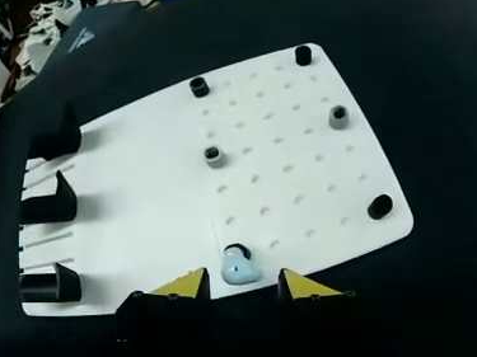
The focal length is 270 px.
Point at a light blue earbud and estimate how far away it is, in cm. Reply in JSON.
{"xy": [239, 263], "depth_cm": 10.6}
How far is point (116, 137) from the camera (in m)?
0.19
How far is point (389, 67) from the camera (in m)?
0.18
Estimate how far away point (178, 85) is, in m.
0.20
